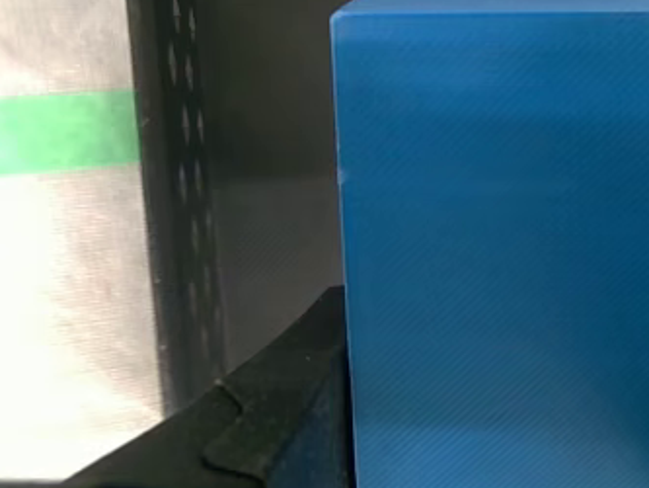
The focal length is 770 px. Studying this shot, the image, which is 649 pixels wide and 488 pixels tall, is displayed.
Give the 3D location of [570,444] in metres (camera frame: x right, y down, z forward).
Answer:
(0.027, 0.022, 0.082)

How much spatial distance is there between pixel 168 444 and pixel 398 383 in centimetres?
2.5

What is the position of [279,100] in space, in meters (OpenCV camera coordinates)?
(-0.011, -0.037, 0.200)

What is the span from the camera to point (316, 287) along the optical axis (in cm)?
20.8

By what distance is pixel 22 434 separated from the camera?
0.686ft

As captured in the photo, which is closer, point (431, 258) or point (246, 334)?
point (431, 258)

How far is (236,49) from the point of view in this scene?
19.8 centimetres

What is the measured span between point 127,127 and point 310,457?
14.6 centimetres

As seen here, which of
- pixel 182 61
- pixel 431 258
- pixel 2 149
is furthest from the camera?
pixel 2 149

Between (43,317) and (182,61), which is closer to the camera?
(182,61)

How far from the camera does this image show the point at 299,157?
0.665ft

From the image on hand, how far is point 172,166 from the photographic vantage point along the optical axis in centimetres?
15.3

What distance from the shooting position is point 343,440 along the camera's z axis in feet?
0.274

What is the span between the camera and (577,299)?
7.6cm

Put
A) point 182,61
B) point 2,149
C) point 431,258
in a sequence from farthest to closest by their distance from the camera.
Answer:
point 2,149 → point 182,61 → point 431,258

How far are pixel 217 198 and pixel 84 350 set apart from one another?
5.1 cm

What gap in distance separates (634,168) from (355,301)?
31 millimetres

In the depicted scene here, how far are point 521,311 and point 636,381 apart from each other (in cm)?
1.5

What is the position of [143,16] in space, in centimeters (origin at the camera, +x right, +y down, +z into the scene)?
(-3.2, -4.1, 14.2)

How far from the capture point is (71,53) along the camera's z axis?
0.646 feet

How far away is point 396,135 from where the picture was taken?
72mm

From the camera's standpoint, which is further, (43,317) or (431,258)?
(43,317)

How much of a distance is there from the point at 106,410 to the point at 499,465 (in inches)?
5.84
